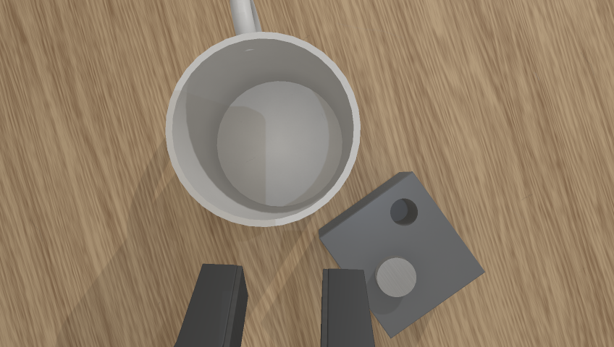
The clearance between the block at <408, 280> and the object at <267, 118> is 1.6 cm.
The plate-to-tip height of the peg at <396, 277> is 0.8 cm.
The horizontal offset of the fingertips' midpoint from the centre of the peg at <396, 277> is 5.7 cm.
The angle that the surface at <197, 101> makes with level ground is 90°.
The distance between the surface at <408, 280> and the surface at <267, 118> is 13.1 cm.
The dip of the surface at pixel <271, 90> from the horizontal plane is 0°.
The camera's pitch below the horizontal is 89°.
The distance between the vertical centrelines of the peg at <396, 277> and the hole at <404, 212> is 3.5 cm.
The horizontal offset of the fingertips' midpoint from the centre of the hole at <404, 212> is 5.9 cm.
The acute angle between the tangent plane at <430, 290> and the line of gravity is 90°.
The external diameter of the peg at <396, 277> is 2.1 cm.
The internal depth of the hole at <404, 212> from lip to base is 2.7 cm.
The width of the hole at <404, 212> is 1.5 cm.
